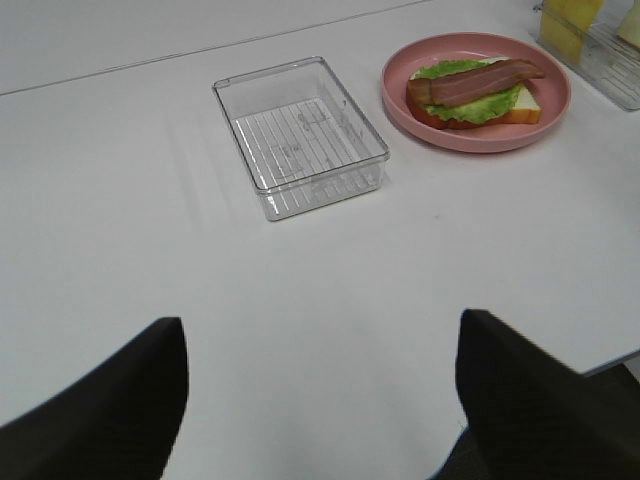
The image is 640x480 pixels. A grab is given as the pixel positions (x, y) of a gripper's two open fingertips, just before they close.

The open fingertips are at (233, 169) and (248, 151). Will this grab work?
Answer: No

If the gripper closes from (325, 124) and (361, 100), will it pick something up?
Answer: Yes

